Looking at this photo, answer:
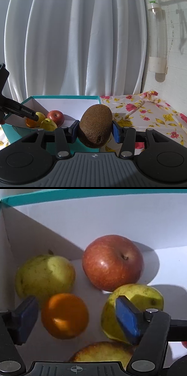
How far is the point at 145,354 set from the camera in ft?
0.241

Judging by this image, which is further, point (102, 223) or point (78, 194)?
point (102, 223)

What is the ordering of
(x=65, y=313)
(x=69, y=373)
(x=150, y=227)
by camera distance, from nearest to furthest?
(x=69, y=373) → (x=65, y=313) → (x=150, y=227)

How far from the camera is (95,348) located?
17.8cm

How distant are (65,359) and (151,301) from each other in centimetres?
10.7

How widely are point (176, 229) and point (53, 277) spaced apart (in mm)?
184

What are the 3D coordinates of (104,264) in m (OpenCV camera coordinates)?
(0.011, -0.019, 0.238)

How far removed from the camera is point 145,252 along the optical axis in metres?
0.316

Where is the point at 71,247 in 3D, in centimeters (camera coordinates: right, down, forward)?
(-2.8, -4.3, 28.2)

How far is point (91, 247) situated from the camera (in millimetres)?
244

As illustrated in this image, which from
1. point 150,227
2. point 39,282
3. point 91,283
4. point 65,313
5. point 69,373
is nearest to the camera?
point 69,373

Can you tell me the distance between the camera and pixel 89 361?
0.169 meters

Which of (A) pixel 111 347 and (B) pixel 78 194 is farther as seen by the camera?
(B) pixel 78 194

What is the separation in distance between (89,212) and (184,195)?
0.121 m

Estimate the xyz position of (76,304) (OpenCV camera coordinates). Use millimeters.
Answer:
(-14, 18, 183)

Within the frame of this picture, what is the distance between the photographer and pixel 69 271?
23.2 centimetres

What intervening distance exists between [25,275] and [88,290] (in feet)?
0.274

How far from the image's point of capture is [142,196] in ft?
0.790

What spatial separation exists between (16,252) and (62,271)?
0.081 metres

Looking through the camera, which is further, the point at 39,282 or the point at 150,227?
the point at 150,227

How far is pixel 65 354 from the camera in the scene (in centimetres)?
22.7

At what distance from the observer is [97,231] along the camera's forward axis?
0.883 feet

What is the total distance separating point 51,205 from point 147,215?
0.386ft
